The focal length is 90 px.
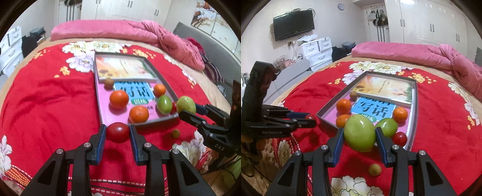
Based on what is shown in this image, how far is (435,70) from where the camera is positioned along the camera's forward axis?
17.90 inches

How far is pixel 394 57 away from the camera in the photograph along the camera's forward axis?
0.604m

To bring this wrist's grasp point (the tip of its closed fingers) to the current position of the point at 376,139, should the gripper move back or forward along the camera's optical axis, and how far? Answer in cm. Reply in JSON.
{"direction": "back", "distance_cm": 3.4}

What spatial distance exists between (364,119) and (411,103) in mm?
190

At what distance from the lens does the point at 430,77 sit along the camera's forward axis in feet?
1.105

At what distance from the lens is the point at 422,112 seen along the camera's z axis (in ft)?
0.706

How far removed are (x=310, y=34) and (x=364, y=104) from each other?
1886mm

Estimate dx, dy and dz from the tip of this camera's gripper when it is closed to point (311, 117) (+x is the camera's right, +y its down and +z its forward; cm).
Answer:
(-9.5, -1.3, 3.0)

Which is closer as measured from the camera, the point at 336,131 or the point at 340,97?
the point at 336,131

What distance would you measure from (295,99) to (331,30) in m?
2.098

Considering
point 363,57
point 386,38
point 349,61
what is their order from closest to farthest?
point 349,61 → point 363,57 → point 386,38

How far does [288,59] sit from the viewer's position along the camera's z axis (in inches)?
36.60

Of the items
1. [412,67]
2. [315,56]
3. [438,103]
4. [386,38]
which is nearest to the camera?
[438,103]

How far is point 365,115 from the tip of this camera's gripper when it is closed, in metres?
0.107

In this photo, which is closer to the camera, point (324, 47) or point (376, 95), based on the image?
point (376, 95)

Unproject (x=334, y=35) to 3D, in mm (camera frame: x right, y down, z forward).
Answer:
(-619, -1655, 1652)

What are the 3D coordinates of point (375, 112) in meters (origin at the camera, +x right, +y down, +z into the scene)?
(0.040, 0.019, 0.239)

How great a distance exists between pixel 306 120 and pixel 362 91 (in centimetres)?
20.4

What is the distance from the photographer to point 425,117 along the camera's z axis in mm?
201

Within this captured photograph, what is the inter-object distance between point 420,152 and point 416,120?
0.127 m

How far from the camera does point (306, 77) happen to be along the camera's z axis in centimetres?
56.4

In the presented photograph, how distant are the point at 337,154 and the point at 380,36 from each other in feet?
11.633

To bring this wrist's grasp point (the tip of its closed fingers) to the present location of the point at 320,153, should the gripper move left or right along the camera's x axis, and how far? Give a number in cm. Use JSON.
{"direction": "left", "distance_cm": 3.4}

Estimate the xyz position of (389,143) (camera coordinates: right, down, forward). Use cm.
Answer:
(2.7, 3.5, 7.9)

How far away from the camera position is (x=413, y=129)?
0.537 feet

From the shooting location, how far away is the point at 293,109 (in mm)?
285

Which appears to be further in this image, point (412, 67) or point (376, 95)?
point (412, 67)
